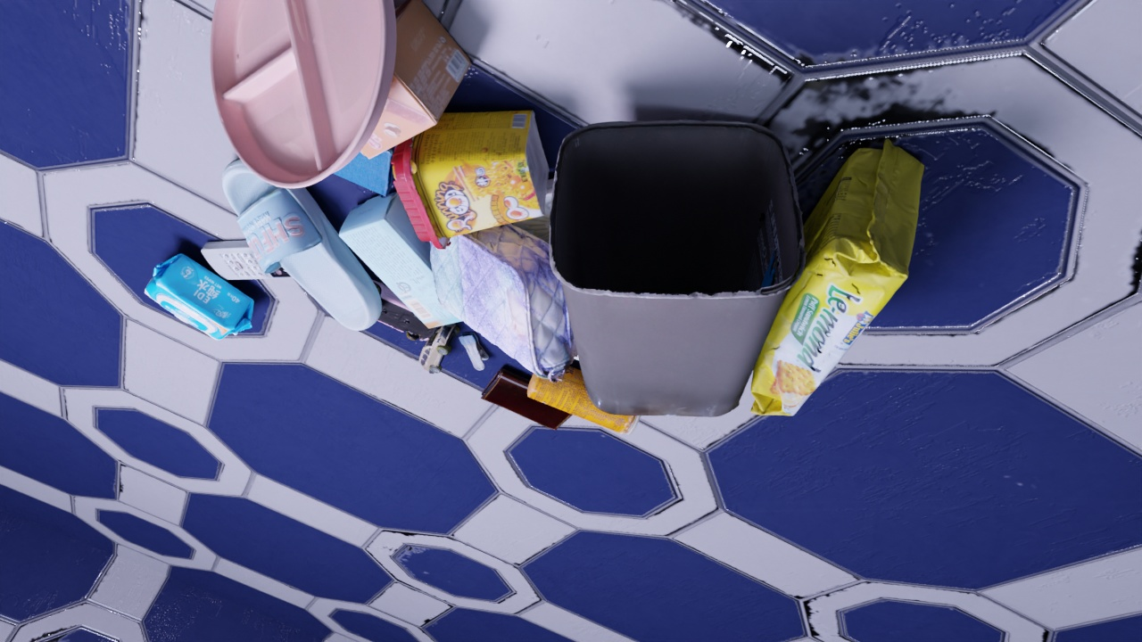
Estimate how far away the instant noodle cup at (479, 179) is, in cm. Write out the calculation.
Edge pixels: (393, 181), (548, 181)
Real size ≈ 14.8 cm
Size in pixels = 548 − 393 = 155 px
Focal length ≈ 820 px
Depth = focal length × real size / size in pixels = 820 × 14.8 / 155 = 78.3 cm
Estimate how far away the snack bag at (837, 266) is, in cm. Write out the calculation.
Edge pixels: (886, 141), (790, 416)
Real size ≈ 26.4 cm
Size in pixels = √((886 − 790)² + (416 − 141)²) = 291 px
Depth = focal length × real size / size in pixels = 820 × 26.4 / 291 = 74.4 cm
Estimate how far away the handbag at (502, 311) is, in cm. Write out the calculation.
Edge pixels: (527, 230), (527, 370)
Real size ≈ 14.5 cm
Size in pixels = 370 − 230 = 140 px
Depth = focal length × real size / size in pixels = 820 × 14.5 / 140 = 84.9 cm
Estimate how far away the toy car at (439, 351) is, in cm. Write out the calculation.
Edge pixels: (454, 324), (430, 373)
Real size ≈ 7.2 cm
Size in pixels = √((454 − 430)² + (373 − 324)²) = 55 px
Depth = focal length × real size / size in pixels = 820 × 7.2 / 55 = 107.3 cm
